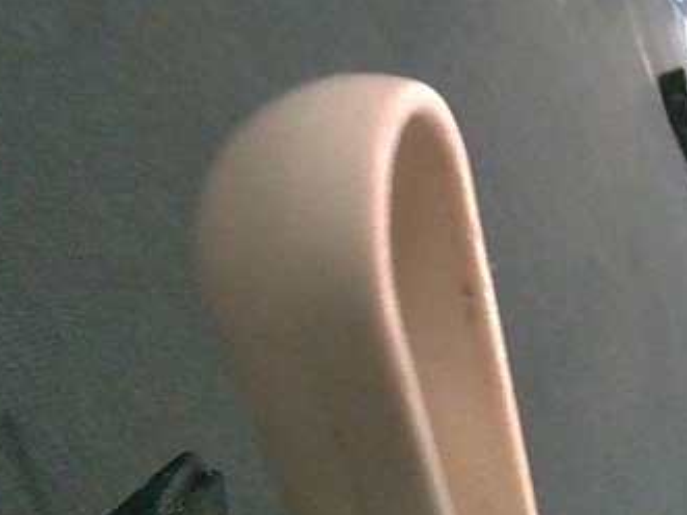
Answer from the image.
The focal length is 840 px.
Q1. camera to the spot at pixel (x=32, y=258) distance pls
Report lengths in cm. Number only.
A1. 15.8

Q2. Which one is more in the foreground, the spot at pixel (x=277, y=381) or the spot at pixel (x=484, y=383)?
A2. spot at pixel (x=277, y=381)

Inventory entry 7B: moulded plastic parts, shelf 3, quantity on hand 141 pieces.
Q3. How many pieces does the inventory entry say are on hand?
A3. The entry lists 141 pieces on hand.

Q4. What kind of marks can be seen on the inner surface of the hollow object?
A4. Small dark smudges

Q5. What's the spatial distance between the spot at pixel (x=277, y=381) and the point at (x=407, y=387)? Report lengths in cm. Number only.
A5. 1.3

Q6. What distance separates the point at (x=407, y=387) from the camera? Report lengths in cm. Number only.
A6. 6.9

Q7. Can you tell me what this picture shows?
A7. A smooth, peach-coloured hollow object with a rounded end and a raised rim is seen close up against a plain grey surface, with dark bits at the edges of the view.

